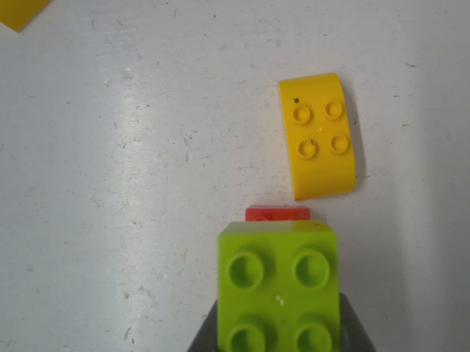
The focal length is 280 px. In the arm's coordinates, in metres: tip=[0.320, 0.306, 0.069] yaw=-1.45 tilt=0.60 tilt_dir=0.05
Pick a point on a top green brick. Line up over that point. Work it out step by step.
Top green brick: at (277, 268)
Where the gripper would land: (269, 307)
Error right in the picture ≈ 0.000 m
Error up in the picture ≈ 0.018 m
Picture right, in the arm's axes = (cos(yaw), sin(yaw)) = (cos(-1.45), sin(-1.45)) = (0.121, -0.993)
Picture up, in the arm's axes = (-sin(yaw), cos(yaw)) = (0.993, 0.121)
Move = error right × picture right + error up × picture up = 0.000 × (0.121, -0.993) + 0.018 × (0.993, 0.121) = (0.018, 0.002) m
Target = tip + move = (0.320, 0.306) + (0.018, 0.002) = (0.338, 0.308) m
Distance to move = √(0.018² + 0.002²) = 0.018 m
Lined up already (within 0.02 m)? 0.018 < 0.02, so yes
